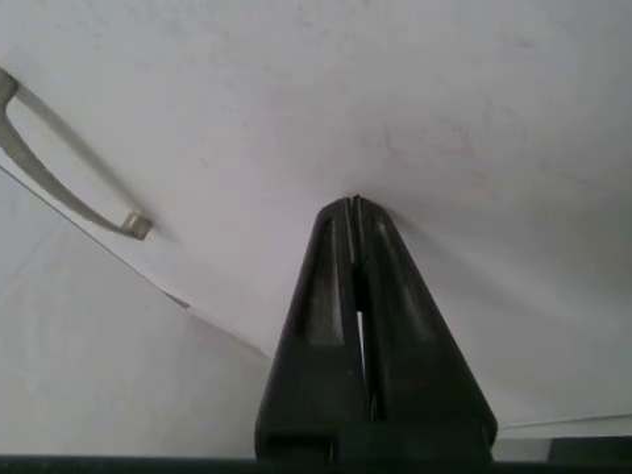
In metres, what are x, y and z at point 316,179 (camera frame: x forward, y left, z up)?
(0.175, 0.000, 0.023)

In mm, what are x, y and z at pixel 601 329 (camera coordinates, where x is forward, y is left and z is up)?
(170, -113, -37)

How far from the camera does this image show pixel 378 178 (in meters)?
0.153

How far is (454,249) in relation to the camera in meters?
0.171

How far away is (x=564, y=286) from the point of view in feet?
0.514

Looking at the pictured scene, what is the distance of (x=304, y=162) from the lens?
0.169 meters

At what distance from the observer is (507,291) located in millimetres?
180

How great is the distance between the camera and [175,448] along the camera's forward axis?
71.7 cm

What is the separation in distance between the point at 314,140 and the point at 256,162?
0.041m

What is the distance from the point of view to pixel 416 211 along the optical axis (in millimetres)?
160

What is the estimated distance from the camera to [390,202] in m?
0.163
